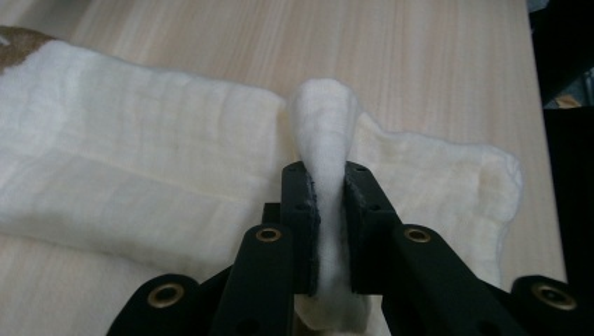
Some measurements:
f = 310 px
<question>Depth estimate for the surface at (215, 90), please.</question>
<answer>11.2 cm.</answer>
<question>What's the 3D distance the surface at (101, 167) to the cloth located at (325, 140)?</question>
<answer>7.3 cm.</answer>
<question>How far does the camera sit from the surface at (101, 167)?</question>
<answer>9.6 cm.</answer>
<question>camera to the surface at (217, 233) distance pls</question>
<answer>9.2 cm.</answer>
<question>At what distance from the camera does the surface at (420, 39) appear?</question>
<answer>16.1 cm.</answer>
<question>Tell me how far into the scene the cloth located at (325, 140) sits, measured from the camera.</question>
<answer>10.1 cm.</answer>
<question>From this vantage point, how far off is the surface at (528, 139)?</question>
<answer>14.6 cm.</answer>
